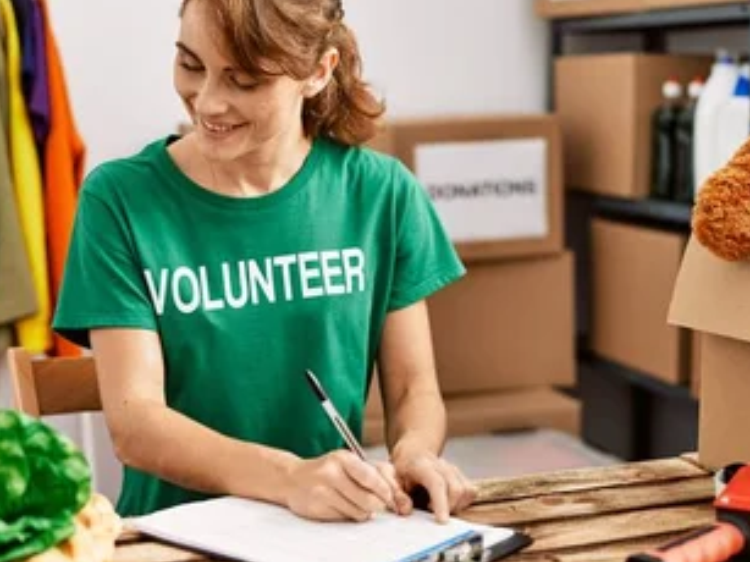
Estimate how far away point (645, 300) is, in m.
3.314
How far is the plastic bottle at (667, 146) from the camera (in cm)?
323.4
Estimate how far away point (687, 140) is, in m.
3.180
